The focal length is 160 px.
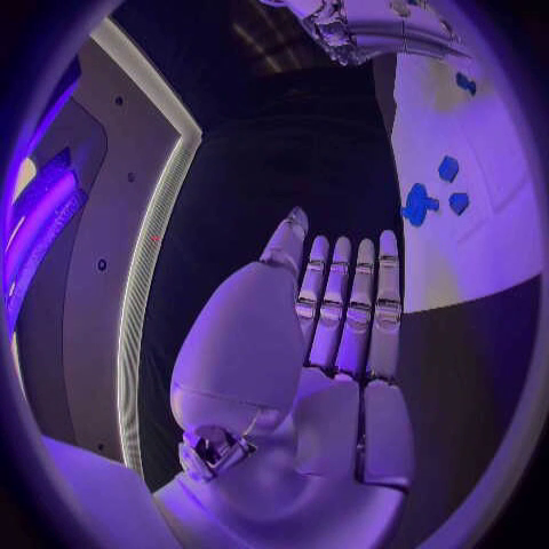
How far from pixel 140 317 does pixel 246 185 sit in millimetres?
1175

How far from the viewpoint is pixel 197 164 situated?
1214mm

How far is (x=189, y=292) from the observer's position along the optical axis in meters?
0.820

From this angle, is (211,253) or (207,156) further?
(207,156)

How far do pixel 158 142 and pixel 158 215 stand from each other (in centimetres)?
56.1

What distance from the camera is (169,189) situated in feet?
3.858

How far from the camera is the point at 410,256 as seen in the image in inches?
9.02

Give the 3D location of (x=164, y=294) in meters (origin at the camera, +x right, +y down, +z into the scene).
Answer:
(-0.790, 0.118, 0.926)

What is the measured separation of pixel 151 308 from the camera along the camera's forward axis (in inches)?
37.88

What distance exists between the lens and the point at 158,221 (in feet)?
3.656

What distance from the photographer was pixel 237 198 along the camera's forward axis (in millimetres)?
816

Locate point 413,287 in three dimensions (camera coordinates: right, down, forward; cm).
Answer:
(24.0, 1.9, 20.3)

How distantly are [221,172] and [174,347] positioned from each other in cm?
97.7

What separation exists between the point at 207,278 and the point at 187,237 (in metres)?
0.378

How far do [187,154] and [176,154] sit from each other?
12.3cm

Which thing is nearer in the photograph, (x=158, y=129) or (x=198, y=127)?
(x=158, y=129)

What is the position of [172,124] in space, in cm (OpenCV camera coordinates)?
(-99.5, -115.8, 101.2)

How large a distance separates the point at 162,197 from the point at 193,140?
640 millimetres

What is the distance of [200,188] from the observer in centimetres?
104.5

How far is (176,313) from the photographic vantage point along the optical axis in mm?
823

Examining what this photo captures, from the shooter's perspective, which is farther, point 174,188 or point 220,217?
point 174,188
